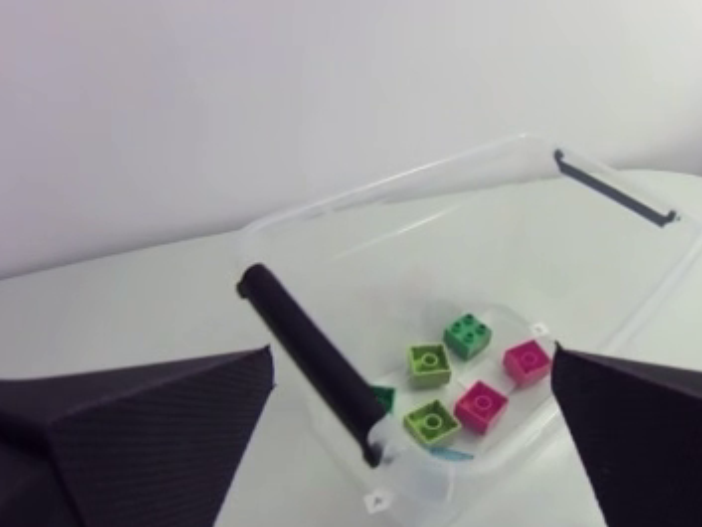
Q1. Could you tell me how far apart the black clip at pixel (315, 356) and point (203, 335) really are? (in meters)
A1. Around 0.287 meters, point to point.

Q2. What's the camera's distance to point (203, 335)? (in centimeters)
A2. Close to 43.0 centimeters.

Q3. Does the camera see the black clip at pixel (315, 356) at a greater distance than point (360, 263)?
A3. No

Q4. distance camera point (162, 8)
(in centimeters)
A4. It's about 38.8 centimeters away.

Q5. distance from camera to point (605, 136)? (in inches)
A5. It's about 25.7 inches away.

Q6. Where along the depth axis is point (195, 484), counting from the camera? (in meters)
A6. Approximately 0.072 meters.

